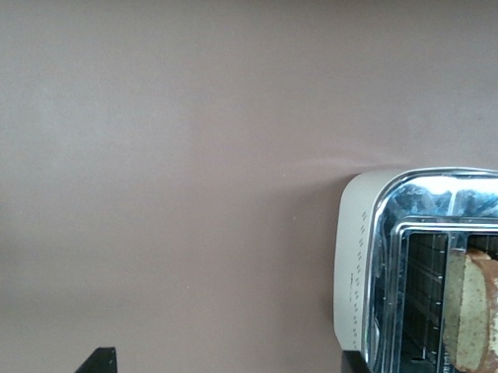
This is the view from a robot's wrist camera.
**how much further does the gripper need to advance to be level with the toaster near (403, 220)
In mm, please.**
roughly 175 millimetres

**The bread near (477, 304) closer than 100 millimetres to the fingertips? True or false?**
false

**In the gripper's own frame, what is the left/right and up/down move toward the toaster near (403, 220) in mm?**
141 millimetres to the right and 39 millimetres up

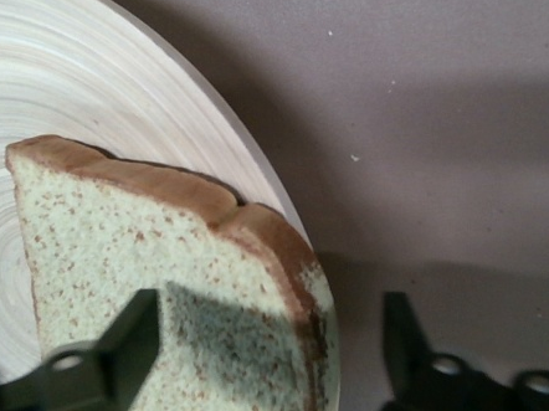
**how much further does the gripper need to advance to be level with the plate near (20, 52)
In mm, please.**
roughly 23 millimetres

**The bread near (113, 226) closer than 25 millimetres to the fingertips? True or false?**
false

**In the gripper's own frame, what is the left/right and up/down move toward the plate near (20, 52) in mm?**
94 millimetres to the left and 88 millimetres up

